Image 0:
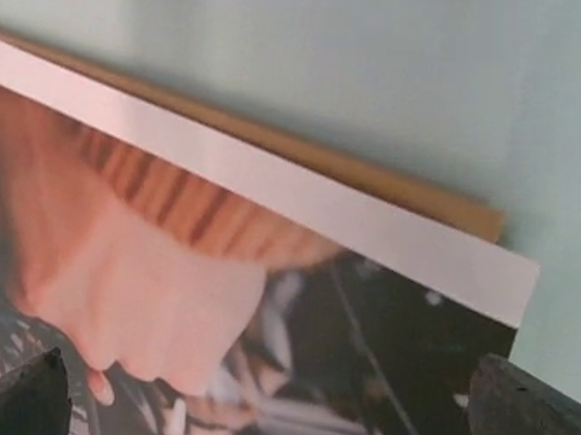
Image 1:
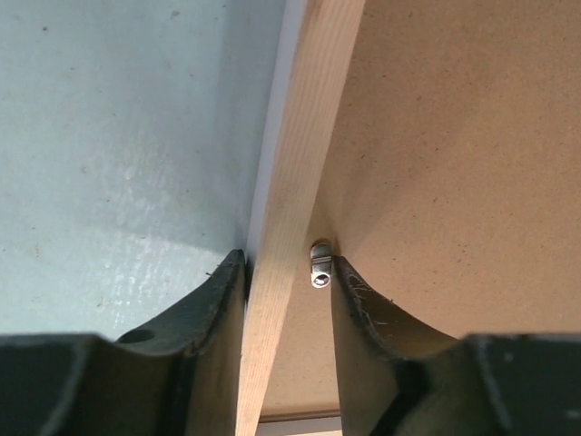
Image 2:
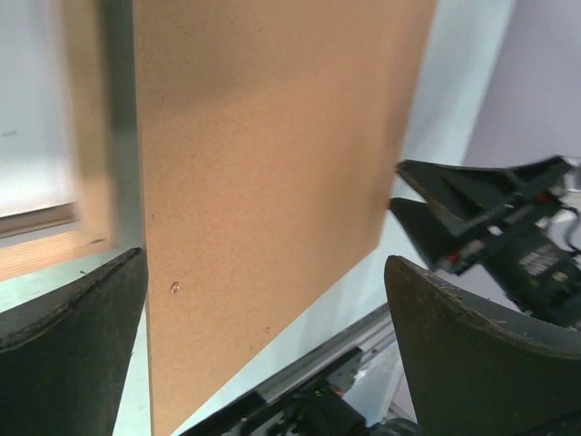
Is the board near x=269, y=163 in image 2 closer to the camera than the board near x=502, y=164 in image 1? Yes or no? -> No
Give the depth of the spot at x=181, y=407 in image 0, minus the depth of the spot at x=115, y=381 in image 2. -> 6.3 inches
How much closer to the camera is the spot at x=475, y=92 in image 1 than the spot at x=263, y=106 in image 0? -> 2.7 inches
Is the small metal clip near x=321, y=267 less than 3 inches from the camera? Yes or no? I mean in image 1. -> No
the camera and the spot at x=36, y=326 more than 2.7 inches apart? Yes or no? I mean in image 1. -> Yes
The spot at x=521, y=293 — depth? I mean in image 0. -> 6.6 inches
